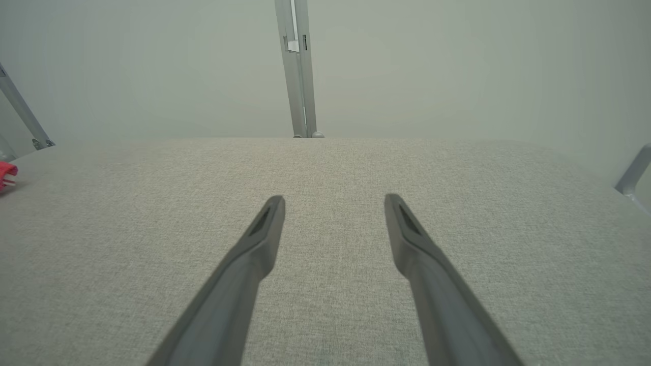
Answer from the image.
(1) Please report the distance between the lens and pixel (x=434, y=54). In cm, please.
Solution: 59.7 cm
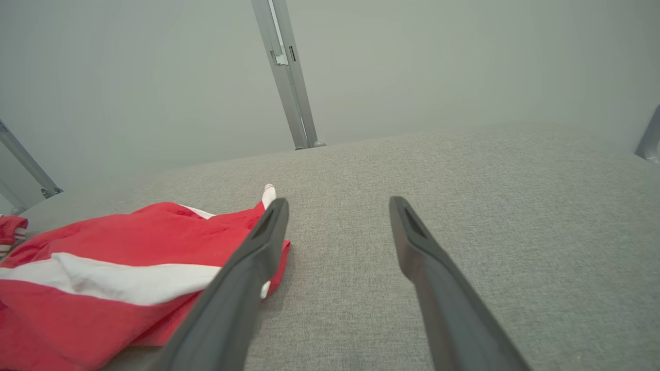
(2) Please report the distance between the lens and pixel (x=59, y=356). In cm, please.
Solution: 16.8 cm
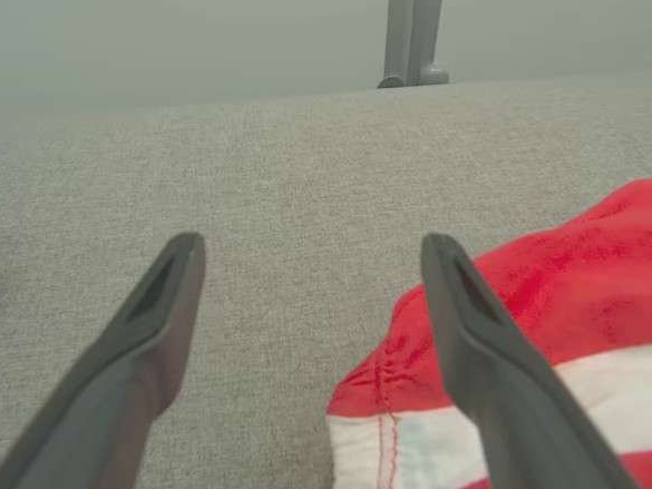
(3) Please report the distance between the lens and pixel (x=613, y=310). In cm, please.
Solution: 15.3 cm
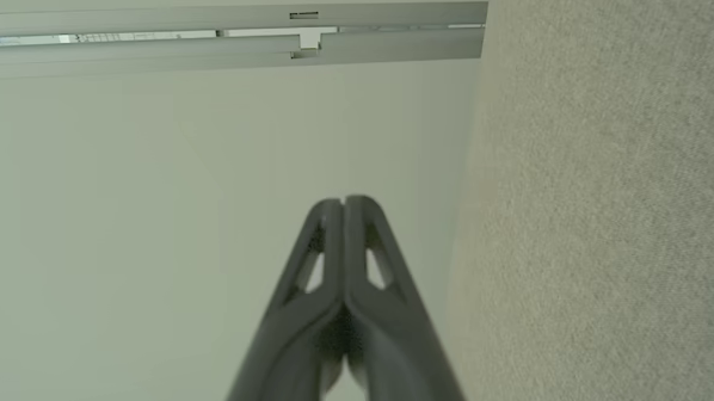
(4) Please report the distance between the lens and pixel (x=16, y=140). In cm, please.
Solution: 72.0 cm
